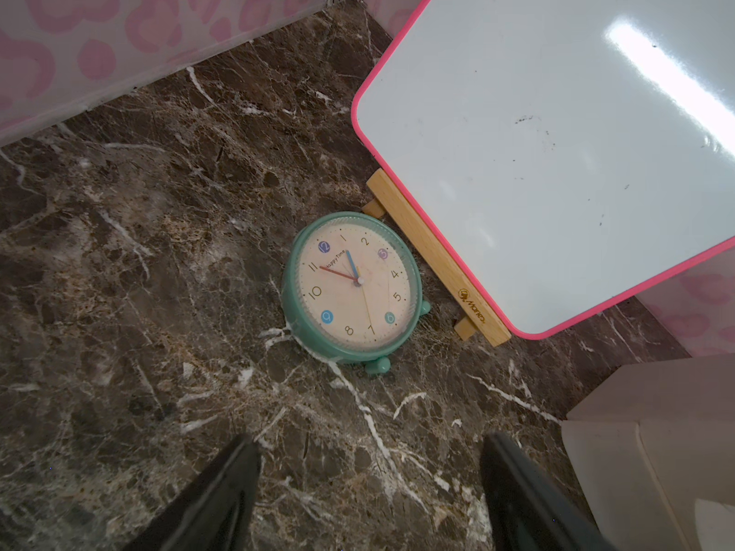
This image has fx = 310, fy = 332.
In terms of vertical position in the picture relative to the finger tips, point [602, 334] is further up.
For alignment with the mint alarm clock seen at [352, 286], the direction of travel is left.
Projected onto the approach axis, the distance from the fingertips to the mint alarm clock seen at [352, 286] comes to 17 centimeters.
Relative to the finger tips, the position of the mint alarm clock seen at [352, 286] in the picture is higher.
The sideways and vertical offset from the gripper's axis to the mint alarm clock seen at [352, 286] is 2 centimeters to the left and 4 centimeters down.
